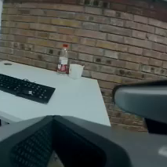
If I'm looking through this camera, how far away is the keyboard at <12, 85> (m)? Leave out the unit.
0.479
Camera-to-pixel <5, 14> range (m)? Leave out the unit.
0.740
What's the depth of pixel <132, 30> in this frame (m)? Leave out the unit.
0.813
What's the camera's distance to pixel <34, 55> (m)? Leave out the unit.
0.863
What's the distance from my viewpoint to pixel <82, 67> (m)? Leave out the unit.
0.824
